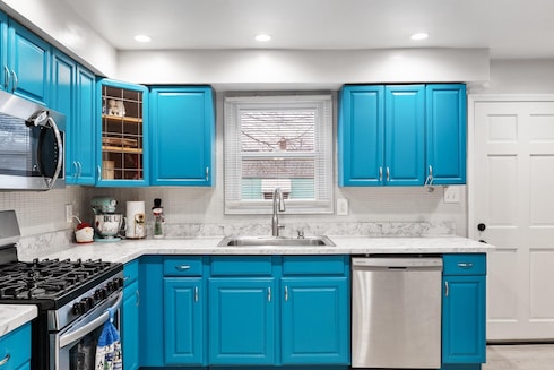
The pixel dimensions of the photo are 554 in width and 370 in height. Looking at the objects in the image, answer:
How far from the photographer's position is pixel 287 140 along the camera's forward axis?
3.69 metres

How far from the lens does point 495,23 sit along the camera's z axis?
2817 millimetres

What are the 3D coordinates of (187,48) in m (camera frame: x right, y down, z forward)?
(-0.70, -1.07, 3.24)

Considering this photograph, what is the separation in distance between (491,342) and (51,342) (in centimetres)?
351

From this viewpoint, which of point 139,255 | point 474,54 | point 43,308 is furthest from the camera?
point 474,54

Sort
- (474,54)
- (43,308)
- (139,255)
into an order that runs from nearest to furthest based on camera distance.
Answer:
(43,308) < (139,255) < (474,54)

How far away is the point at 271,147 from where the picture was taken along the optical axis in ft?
12.1

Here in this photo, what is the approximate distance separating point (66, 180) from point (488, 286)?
11.4 feet

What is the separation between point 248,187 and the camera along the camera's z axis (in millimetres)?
3682

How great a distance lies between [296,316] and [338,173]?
1.24 m

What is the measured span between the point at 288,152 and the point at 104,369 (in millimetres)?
2315

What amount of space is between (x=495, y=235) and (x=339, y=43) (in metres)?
2.13

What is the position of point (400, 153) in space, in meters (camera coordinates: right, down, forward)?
(0.98, -0.25, 3.33)

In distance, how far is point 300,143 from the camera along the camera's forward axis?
12.1ft

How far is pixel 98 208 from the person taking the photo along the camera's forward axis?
3.36m

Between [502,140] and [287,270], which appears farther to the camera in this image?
[502,140]

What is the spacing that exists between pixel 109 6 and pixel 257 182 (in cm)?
180

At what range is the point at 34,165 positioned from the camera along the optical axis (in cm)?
198

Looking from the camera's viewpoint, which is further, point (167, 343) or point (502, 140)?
point (502, 140)

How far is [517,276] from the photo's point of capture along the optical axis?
3.66 m

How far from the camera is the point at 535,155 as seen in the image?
3.66m

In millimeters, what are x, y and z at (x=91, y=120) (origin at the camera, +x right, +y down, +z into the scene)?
(-1318, -456, 2928)

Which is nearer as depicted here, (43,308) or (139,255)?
(43,308)
